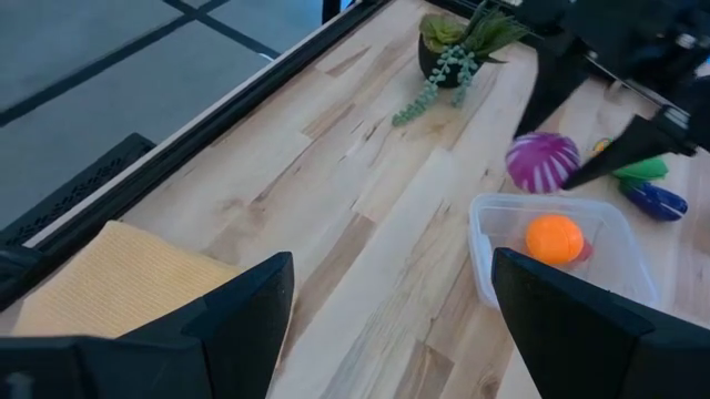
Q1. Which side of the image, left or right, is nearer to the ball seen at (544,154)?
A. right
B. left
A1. A.

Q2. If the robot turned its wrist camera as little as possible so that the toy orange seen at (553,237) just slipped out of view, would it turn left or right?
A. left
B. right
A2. A.

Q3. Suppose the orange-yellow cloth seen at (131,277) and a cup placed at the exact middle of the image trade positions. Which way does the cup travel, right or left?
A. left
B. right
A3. A.

